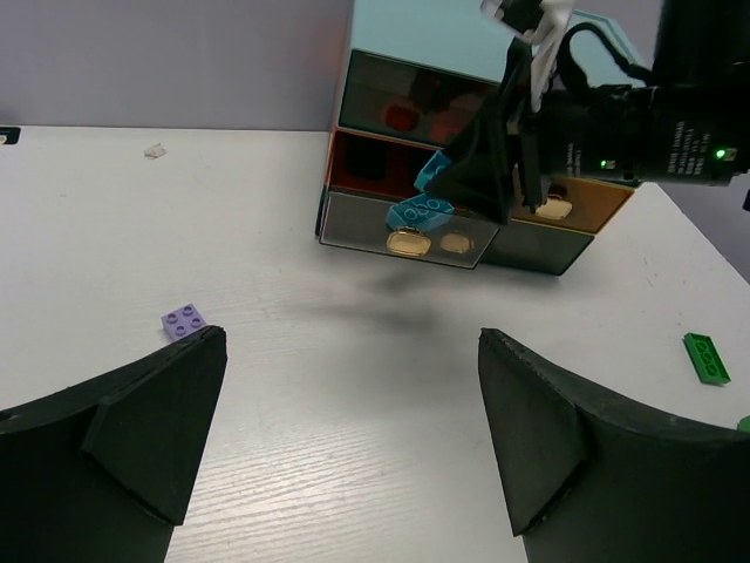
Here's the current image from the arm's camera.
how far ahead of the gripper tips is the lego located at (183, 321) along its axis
16.5 centimeters

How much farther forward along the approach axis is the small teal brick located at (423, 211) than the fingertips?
23.7 centimeters

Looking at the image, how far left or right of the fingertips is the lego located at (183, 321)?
left by 16.9 centimeters

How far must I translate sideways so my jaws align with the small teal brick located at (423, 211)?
right by 5.6 centimeters

